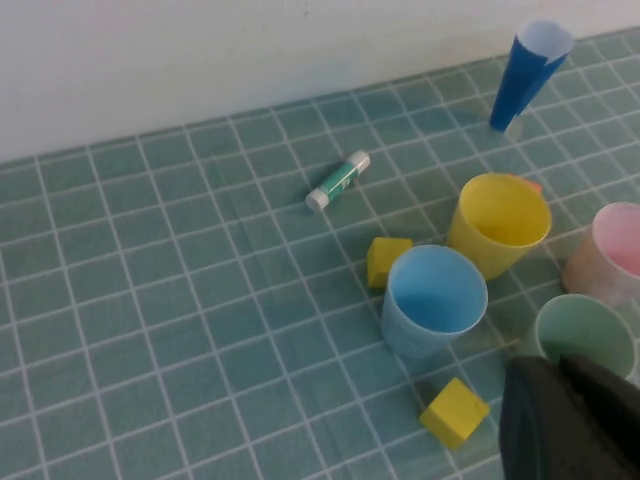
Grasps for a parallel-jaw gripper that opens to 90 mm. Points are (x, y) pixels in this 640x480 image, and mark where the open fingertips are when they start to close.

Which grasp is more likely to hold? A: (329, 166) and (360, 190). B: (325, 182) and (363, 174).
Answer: A

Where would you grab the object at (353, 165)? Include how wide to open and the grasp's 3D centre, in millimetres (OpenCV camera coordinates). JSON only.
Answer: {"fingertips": [[324, 173], [354, 195]], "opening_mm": 40, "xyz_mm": [17, -63, 612]}

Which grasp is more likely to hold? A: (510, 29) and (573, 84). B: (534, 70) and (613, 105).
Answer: A

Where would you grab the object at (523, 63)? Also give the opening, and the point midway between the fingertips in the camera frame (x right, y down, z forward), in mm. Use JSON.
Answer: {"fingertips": [[499, 43], [570, 73]], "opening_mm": 76, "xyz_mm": [213, -189, 615]}

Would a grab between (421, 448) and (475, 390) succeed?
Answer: Yes

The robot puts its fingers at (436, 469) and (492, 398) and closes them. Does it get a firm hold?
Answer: Yes

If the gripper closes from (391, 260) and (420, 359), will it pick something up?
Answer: Yes

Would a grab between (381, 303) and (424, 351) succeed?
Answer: No

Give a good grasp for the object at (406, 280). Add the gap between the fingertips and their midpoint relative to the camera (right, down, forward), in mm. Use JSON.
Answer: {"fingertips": [[381, 274], [481, 331]], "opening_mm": 90, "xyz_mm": [86, 44, 488]}

